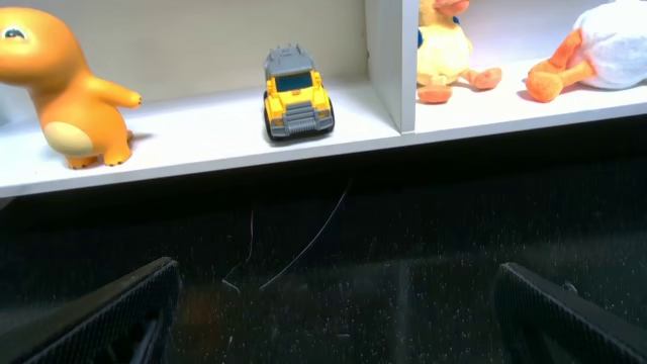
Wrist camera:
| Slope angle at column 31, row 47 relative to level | 67° |
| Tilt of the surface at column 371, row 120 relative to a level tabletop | 0° |
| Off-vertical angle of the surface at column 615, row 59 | 9° |
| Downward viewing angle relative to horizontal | 36° |
